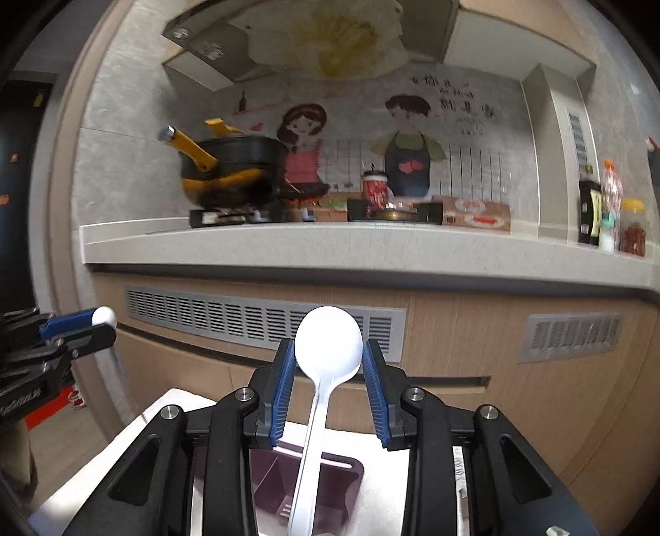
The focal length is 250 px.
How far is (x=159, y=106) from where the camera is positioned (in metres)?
0.607

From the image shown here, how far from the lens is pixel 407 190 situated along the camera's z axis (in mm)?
805

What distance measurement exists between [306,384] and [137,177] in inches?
32.05

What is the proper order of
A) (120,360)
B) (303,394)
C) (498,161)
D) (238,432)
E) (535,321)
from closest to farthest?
1. (238,432)
2. (535,321)
3. (303,394)
4. (120,360)
5. (498,161)

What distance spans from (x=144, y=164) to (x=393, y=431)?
96.2 centimetres

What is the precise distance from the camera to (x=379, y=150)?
2.606 ft

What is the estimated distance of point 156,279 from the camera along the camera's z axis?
16.31 inches

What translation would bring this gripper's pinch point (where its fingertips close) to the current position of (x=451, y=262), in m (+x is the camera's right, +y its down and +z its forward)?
(0.143, -0.056, 0.145)

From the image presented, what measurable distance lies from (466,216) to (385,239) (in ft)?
2.165

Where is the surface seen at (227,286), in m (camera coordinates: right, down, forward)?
(-0.158, 0.011, 0.376)

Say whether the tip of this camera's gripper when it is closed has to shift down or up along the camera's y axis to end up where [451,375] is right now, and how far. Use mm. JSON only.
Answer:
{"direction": "down", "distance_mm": 105}

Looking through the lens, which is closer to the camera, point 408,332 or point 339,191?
point 408,332

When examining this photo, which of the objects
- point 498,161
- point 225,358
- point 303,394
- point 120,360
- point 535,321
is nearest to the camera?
point 535,321

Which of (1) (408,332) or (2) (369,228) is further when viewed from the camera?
(1) (408,332)

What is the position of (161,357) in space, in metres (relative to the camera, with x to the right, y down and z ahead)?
(-0.372, 0.174, 0.461)

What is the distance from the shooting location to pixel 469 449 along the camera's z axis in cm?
6.3

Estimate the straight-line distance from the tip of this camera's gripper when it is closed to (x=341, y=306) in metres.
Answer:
0.212

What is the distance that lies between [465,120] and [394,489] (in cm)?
105.5

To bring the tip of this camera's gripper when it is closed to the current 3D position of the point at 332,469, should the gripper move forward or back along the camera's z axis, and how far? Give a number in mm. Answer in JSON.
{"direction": "forward", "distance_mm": 79}

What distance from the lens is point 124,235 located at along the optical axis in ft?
1.950

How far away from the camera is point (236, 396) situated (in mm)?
80

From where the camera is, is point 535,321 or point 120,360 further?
point 120,360

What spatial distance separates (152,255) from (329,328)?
0.401 metres

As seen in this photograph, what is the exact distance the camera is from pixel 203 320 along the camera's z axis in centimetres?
40.3

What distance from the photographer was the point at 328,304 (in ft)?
1.132

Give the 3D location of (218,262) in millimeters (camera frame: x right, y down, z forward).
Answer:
(-160, -26, 344)

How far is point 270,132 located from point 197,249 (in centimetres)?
73.8
